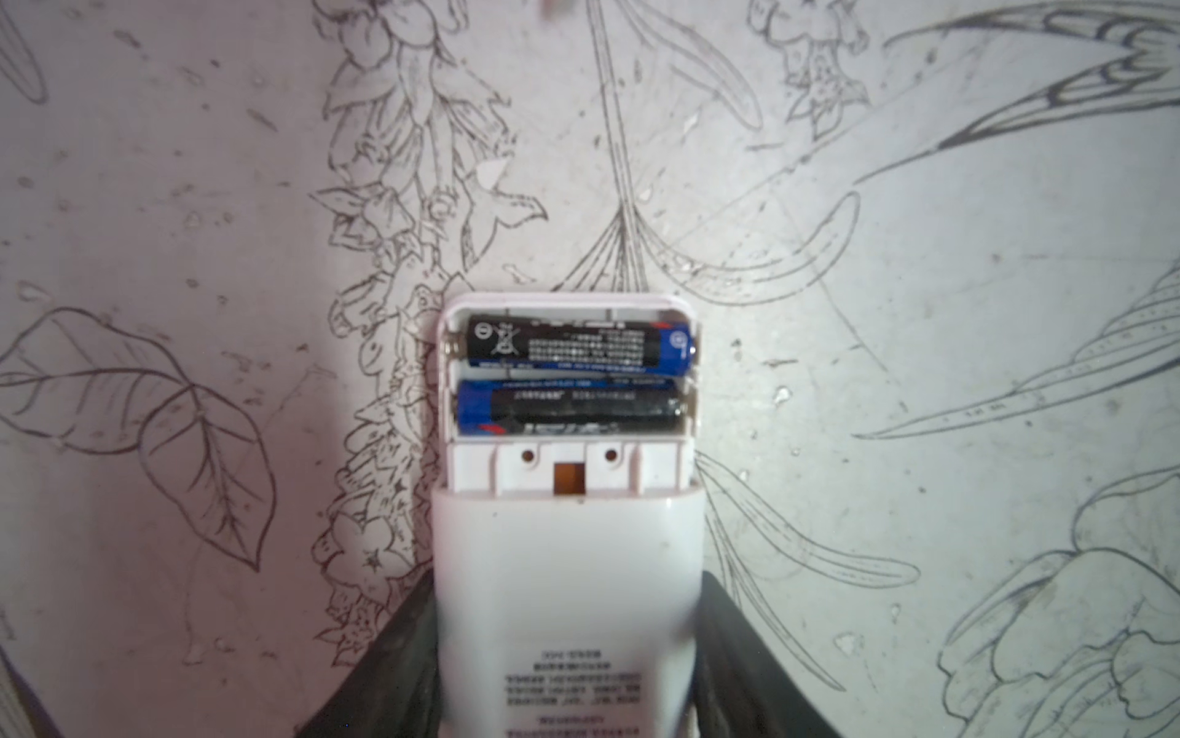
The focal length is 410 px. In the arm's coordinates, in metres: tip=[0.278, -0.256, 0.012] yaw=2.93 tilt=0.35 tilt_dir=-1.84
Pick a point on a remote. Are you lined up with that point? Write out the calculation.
Remote: at (566, 575)
Spot straight below the gripper: (563, 600)
Gap right in the image: about 0.000 m
Gap up in the image: about 0.015 m
Image right, in the arm's axes = (cos(yaw), sin(yaw)) = (cos(2.93), sin(2.93)) = (-0.978, 0.210)
Image up, in the arm's axes = (-sin(yaw), cos(yaw)) = (-0.210, -0.978)
Move = gap right * image right + gap up * image up = 0.000 * (-0.978, 0.210) + 0.015 * (-0.210, -0.978) = (-0.003, -0.015) m
New position = tip + move = (0.278, -0.256) + (-0.003, -0.015) = (0.275, -0.271) m
Distance to move = sqrt((-0.003)^2 + (-0.015)^2) = 0.015 m
Lined up (within 0.02 m)? 0.015 < 0.02, so yes
